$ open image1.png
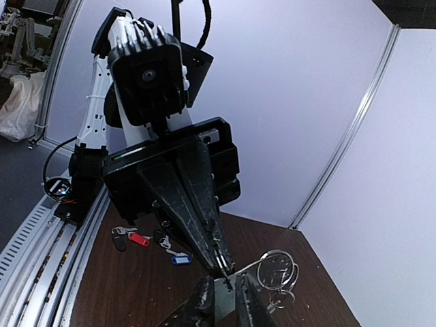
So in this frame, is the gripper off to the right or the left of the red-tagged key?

Right.

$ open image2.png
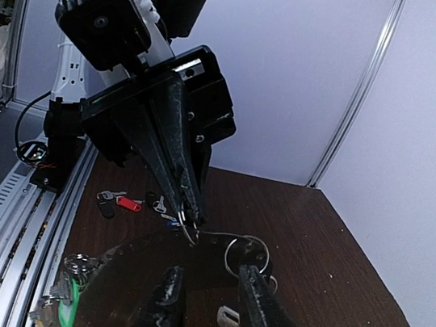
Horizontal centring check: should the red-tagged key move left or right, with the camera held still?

Right.

